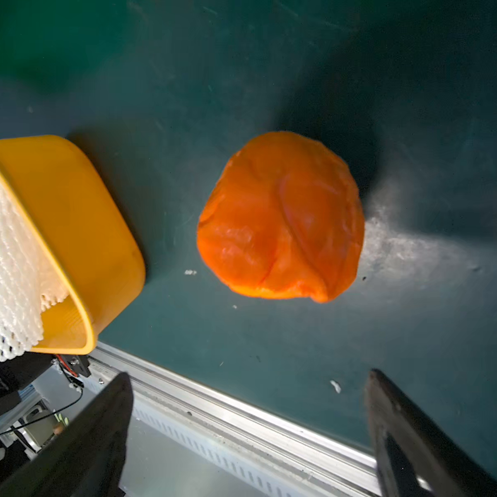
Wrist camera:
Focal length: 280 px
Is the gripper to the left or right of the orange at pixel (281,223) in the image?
Left.

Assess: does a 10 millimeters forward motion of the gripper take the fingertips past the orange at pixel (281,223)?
No.

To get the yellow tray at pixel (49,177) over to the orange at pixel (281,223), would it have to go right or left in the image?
Right.

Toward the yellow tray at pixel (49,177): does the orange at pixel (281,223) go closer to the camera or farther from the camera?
Farther.

